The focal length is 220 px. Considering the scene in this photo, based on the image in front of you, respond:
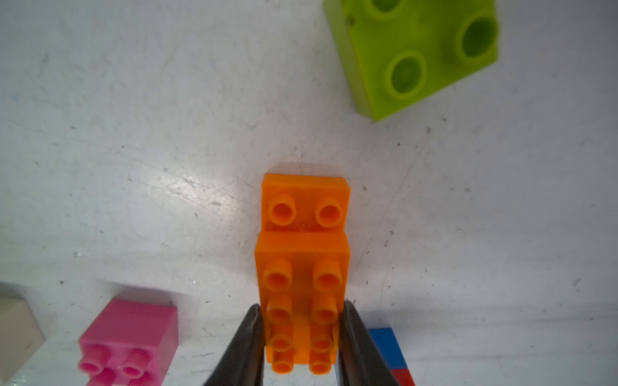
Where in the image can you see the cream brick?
(16, 324)

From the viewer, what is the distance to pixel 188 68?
0.223ft

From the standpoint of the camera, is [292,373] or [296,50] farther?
[292,373]

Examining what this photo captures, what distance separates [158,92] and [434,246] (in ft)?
0.405

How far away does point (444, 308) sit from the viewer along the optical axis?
0.116 metres

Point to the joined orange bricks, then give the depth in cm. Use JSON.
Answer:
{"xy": [302, 267], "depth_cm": 7.6}

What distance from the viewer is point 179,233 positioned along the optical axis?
0.091m

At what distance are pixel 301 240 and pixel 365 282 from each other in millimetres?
50

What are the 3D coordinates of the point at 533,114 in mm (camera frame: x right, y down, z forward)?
(84, -26, 78)

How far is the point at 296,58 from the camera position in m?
0.068

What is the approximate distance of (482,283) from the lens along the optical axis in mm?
109

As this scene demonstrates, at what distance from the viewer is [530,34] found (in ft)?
0.224

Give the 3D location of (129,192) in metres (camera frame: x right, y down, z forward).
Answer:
(-0.066, 0.000, 0.083)

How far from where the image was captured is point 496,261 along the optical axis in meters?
0.104

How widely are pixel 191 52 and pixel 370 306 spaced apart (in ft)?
0.417

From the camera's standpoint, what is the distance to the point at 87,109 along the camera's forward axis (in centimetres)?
7.1

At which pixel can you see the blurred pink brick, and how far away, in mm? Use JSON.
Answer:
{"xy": [128, 341], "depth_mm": 91}

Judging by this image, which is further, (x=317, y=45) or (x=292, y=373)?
(x=292, y=373)

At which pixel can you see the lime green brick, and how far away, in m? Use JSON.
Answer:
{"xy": [410, 50], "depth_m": 0.052}

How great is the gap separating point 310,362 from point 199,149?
89 mm

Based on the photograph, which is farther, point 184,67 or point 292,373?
point 292,373
